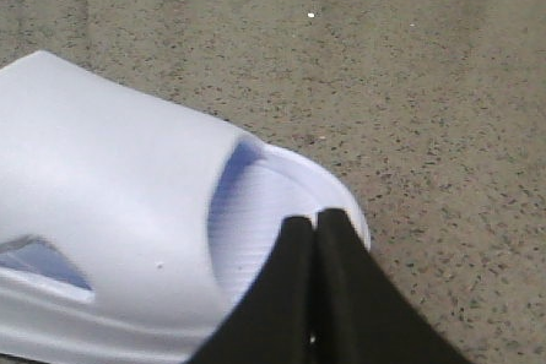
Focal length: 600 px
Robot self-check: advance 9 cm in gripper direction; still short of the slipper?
No
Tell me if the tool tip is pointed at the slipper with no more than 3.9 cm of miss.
No
